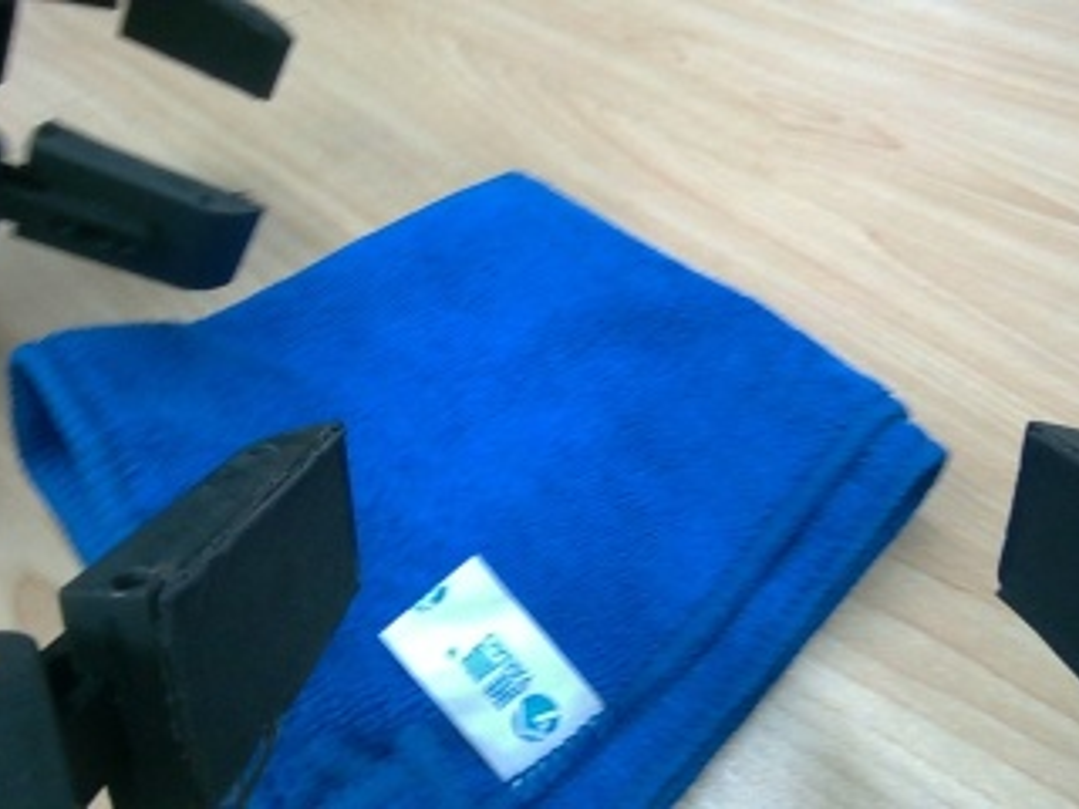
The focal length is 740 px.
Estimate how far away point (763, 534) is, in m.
0.149
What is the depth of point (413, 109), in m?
0.287
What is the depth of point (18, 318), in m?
0.218
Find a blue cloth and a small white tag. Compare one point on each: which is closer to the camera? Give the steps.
Blue cloth: at (615, 436), depth ≈ 16.7 cm
Small white tag: at (470, 645), depth ≈ 13.9 cm
Comparison: 13.9 < 16.7
Answer: small white tag
